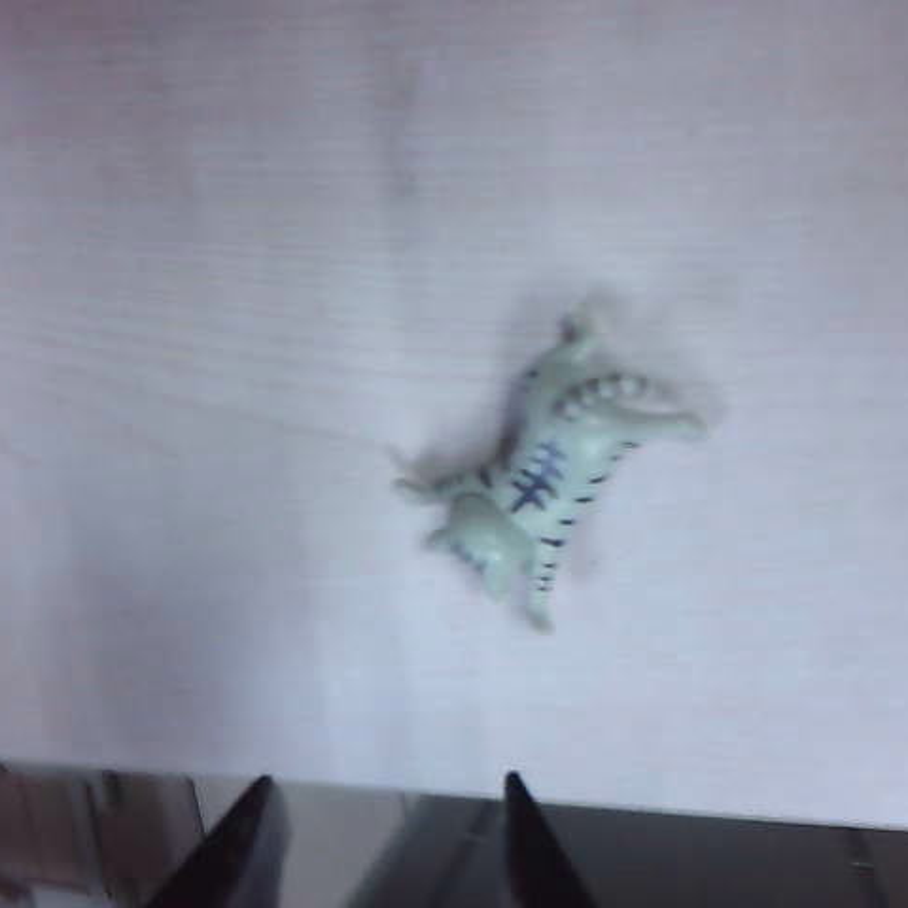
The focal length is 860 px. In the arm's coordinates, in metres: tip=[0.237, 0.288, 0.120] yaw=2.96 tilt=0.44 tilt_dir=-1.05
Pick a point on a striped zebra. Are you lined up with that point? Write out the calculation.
Striped zebra: at (541, 483)
Spot straight below the gripper: (559, 549)
Error right in the picture: about -0.002 m
Error up in the picture: about 0.016 m
Picture right, in the arm's axes = (cos(yaw), sin(yaw)) = (cos(2.96), sin(2.96)) = (-0.984, 0.181)
Picture up, in the arm's axes = (-sin(yaw), cos(yaw)) = (-0.181, -0.984)
Move = error right * picture right + error up * picture up = -0.002 * (-0.984, 0.181) + 0.016 * (-0.181, -0.984) = (-0.001, -0.016) m
Goal = tip + move = (0.237, 0.288) + (-0.001, -0.016) = (0.236, 0.272) m
Length of the move = sqrt((-0.001)^2 + (-0.016)^2) = 0.016 m
Lined up (within 0.02 m)? 0.016 < 0.02, so yes
